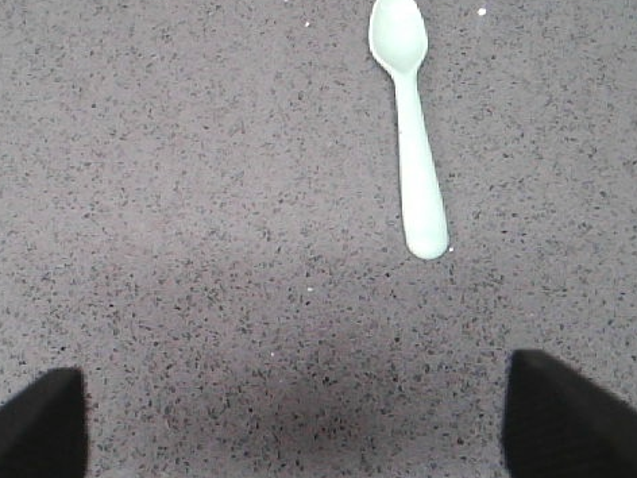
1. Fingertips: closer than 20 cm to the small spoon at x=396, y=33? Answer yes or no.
no
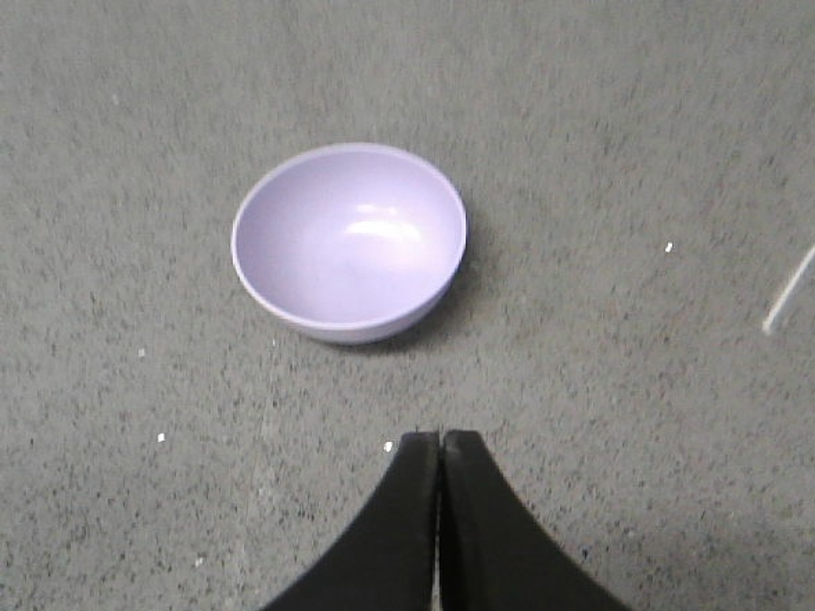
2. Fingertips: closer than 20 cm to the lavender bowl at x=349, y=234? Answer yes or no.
no
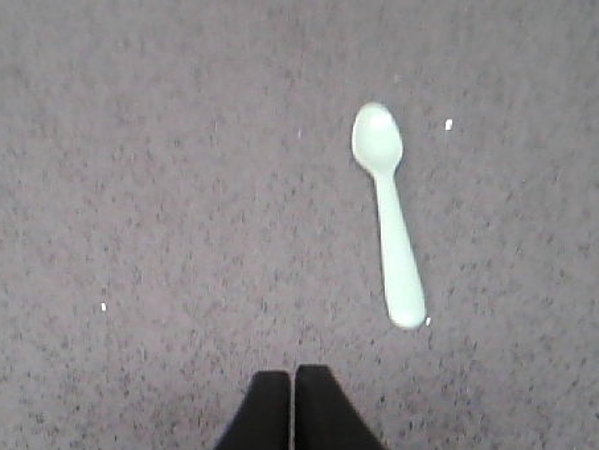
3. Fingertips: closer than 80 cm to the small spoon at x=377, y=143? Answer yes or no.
yes
